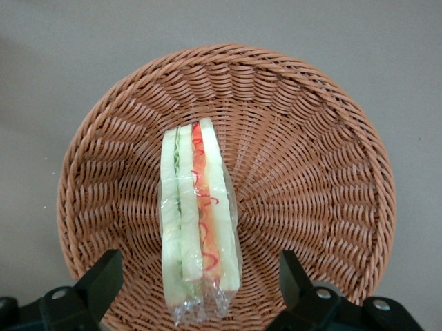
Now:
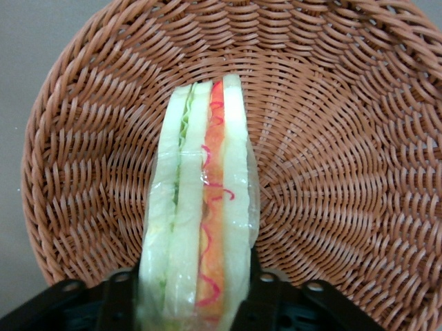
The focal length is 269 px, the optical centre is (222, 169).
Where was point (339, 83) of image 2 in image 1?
[292, 125]
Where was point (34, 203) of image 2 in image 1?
[67, 216]
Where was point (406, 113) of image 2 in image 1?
[338, 147]
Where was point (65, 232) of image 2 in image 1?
[87, 239]
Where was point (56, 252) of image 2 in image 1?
[81, 254]
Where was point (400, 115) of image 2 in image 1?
[334, 148]
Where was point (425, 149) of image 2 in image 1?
[352, 173]
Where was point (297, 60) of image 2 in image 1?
[261, 108]
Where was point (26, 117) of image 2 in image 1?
[54, 149]
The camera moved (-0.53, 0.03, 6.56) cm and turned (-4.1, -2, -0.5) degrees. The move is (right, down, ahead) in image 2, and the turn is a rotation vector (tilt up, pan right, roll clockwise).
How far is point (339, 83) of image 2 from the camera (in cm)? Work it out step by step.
In image 1: (292, 125)
Lens distortion: small
Without the rotation = (292, 125) rotated by (4.1, 2, 0.5) degrees = (304, 105)
Shift in x = 304 - 339 = -35 px
Pixels from centre = 304 - 222 = 82 px
Depth = (focal length * move right - pixels from centre * move ahead) / shift = (269 * (-0.53) - 82 * 6.56) / (-35) = (-142.57 - 537.92) / (-35) = -680.49 / (-35) = 19.4 cm
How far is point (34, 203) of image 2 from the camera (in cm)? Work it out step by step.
In image 1: (67, 216)
Lens distortion: small
Without the rotation = (67, 216) rotated by (4.1, 2, 0.5) degrees = (80, 194)
Shift in x = 80 - 34 = 46 px
Pixels from centre = 80 - 222 = -142 px
Depth = (focal length * move right - pixels from centre * move ahead) / shift = (269 * (-0.53) - (-142) * 6.56) / 46 = (-142.57 - (-931.52)) / 46 = 788.95 / 46 = 17.2 cm
